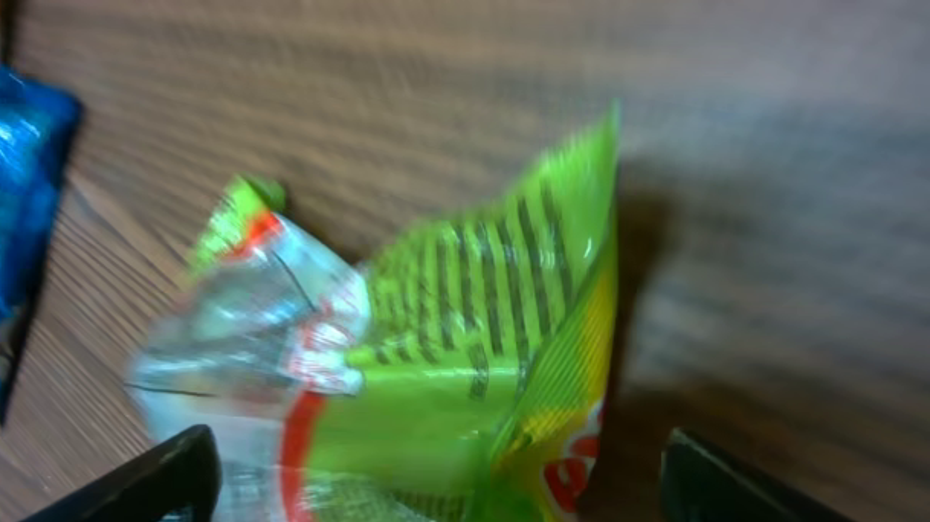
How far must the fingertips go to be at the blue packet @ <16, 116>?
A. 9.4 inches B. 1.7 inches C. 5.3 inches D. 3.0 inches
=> A
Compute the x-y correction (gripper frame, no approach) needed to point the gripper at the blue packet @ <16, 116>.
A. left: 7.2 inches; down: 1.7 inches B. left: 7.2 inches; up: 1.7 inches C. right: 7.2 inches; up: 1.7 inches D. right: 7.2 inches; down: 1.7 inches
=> B
